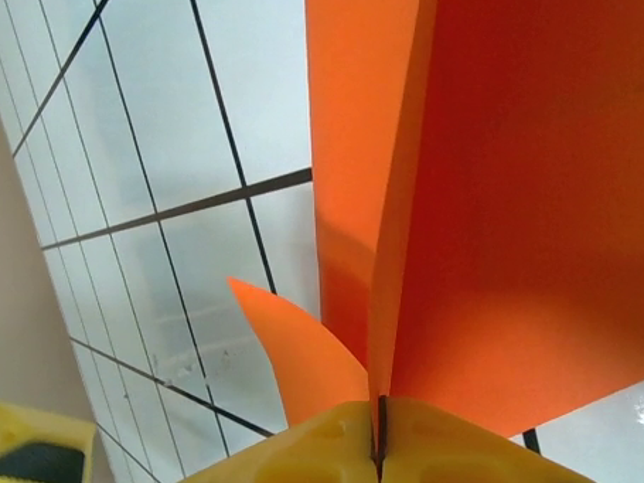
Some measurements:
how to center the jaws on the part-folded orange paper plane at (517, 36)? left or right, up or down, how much right 0.024 m / up 0.059 m
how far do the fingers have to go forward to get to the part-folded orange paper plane ~0.033 m
